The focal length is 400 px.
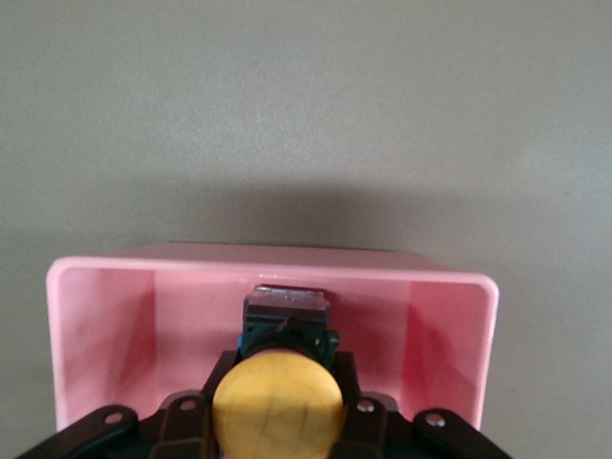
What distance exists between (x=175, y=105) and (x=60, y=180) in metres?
0.07

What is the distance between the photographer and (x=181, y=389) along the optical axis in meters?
0.21

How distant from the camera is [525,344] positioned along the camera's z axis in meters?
0.21

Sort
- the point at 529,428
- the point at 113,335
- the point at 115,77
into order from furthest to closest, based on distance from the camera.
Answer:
the point at 529,428
the point at 115,77
the point at 113,335

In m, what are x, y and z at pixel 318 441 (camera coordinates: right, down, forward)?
(0.004, 0.062, 0.116)

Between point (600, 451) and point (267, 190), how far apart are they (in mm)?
238

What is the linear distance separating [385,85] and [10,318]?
21.9cm

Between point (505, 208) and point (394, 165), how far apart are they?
0.06 m

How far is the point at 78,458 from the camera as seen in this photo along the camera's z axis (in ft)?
0.32

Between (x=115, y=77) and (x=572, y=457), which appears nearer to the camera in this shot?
(x=115, y=77)

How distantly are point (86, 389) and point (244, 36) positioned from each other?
16.2cm

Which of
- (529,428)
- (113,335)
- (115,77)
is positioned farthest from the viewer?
(529,428)

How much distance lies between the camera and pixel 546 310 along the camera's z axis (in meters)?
0.21

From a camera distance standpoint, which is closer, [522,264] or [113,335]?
[113,335]

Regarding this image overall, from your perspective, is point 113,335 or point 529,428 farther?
point 529,428

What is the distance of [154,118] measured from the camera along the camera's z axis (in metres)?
0.19

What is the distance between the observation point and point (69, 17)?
0.601 ft

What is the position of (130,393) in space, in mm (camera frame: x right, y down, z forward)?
(-77, 72, 175)

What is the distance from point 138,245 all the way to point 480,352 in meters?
0.16

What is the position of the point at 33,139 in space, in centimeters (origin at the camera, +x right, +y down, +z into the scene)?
(-12.9, -4.3, 19.0)

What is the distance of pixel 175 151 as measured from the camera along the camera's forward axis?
0.19 metres

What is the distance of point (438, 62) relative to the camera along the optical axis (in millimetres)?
190

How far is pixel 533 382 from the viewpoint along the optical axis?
21.3 cm
